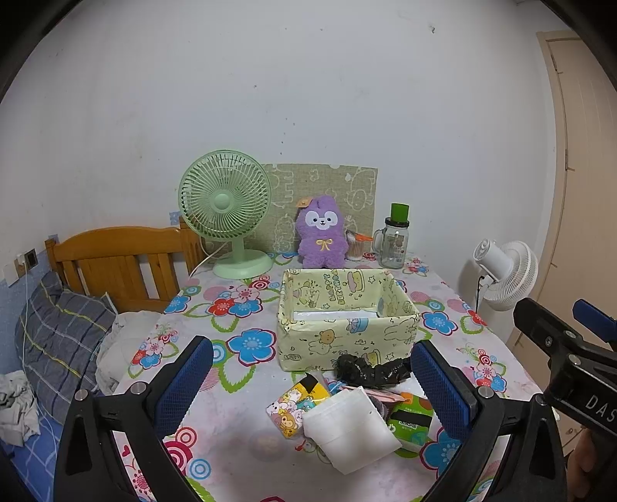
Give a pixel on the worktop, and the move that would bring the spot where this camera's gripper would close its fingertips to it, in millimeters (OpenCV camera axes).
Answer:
(246, 433), offset (-78, 166, 103)

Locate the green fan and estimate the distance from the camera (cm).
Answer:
[226, 200], 46.7 cm

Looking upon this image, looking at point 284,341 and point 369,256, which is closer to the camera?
point 284,341

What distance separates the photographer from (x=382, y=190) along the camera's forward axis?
2.348ft

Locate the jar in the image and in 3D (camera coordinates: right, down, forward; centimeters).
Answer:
(395,243), at (24.0, -7.4, 64.1)

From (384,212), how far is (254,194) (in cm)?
44.9

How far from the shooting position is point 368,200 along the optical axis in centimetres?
72.9

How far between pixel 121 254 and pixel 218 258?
0.448 m

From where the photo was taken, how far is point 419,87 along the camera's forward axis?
560 millimetres

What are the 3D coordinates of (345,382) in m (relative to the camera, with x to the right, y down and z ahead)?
(0.048, 0.157, 0.303)

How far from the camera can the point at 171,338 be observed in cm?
36.7

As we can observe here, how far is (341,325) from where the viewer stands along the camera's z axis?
0.952 feet

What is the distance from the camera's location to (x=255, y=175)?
18.68 inches

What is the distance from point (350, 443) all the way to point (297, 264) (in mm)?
540

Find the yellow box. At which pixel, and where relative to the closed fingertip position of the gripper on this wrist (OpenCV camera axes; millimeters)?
(346, 328), offset (46, 39, 162)

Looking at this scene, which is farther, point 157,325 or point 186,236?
point 186,236

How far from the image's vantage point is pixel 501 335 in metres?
1.096

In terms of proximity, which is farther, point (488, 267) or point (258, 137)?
point (488, 267)

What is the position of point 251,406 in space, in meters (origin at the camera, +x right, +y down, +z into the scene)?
(-0.080, 0.181, 0.272)

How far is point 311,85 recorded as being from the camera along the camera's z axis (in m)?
0.557

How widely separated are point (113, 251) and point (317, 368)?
871 mm
